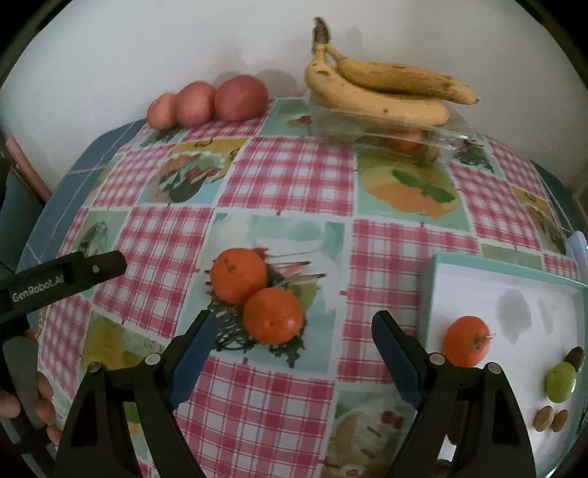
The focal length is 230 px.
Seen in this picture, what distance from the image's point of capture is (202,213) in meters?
0.196

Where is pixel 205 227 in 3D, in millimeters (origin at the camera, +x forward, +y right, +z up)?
(189, -78, 22)

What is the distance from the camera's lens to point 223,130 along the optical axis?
274 mm

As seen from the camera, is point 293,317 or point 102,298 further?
point 102,298

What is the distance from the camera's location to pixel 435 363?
63mm

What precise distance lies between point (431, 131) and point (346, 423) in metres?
0.257

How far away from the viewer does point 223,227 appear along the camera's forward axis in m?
0.187

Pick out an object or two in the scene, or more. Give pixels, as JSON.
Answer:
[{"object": "clear plastic box", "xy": [397, 136]}, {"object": "white tray", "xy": [515, 272]}, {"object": "green fruit", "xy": [560, 382]}]

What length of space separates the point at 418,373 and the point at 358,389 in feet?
0.249

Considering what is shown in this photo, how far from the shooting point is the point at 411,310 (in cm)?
14.3

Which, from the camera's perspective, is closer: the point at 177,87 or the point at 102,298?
the point at 102,298

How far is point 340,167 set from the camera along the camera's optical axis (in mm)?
208

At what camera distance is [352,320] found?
0.145 metres

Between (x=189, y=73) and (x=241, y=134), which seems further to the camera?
(x=189, y=73)

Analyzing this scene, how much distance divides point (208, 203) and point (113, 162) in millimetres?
278

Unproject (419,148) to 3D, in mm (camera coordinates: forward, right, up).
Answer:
(200, 138, 114)

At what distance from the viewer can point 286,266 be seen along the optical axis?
16.7cm

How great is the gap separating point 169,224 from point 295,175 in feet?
0.433
